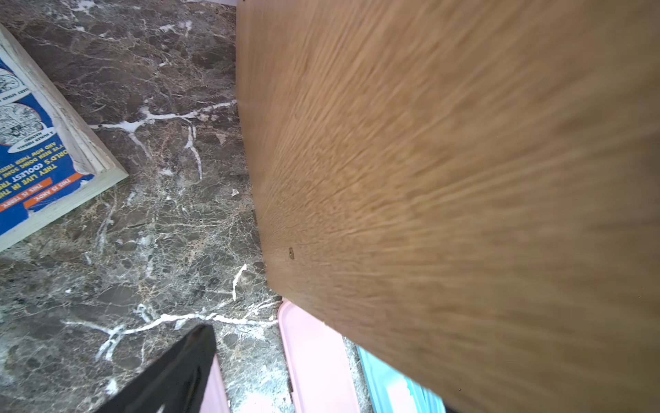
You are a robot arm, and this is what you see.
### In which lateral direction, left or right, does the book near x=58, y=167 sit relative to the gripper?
left

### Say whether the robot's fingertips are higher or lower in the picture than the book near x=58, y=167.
lower

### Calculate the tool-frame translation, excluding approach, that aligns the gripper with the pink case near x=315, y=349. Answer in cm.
0.9 cm left, 19.9 cm down

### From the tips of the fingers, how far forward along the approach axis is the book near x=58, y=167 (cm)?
16.0 cm

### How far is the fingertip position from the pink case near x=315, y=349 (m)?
0.235 m

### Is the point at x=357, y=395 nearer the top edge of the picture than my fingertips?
no

